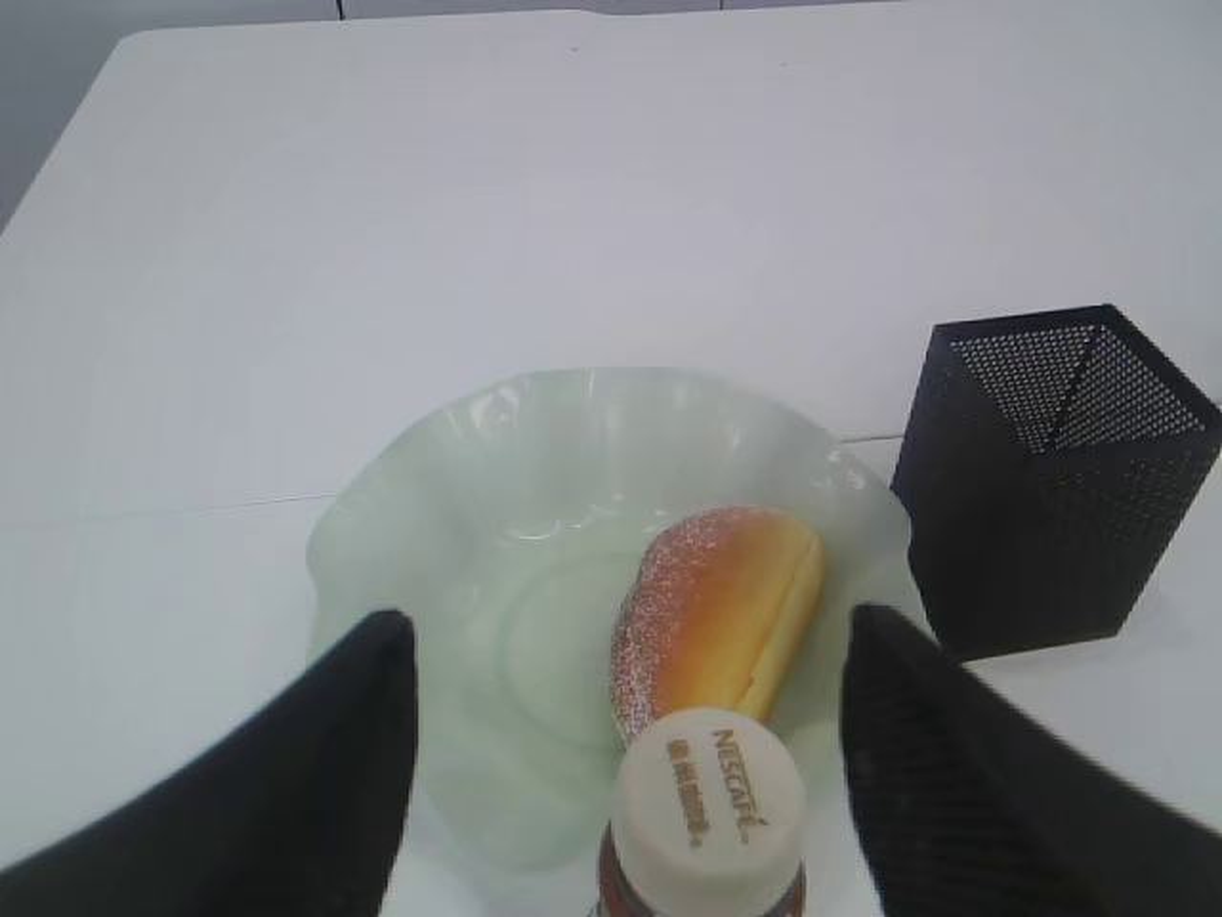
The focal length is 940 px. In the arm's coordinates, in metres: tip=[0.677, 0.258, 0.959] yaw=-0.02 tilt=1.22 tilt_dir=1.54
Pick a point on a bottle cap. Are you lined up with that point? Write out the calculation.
Bottle cap: at (713, 791)
Going straight down, the gripper lands at: (618, 842)
Offset right in the image ~ 0.015 m
Offset up in the image ~ 0.006 m
Image right, in the arm's axes = (cos(yaw), sin(yaw)) = (cos(-0.02), sin(-0.02)) = (1.000, -0.020)
Image up, in the arm's axes = (-sin(yaw), cos(yaw)) = (0.020, 1.000)
Move = offset right * image right + offset up * image up = 0.015 * (1.000, -0.020) + 0.006 * (0.020, 1.000) = (0.015, 0.006) m
Goal = tip + move = (0.677, 0.258) + (0.015, 0.006) = (0.692, 0.264) m
Distance to move = sqrt(0.015**2 + 0.006**2) = 0.016 m
Lined up (within 0.02 m)? 0.016 < 0.02, so yes
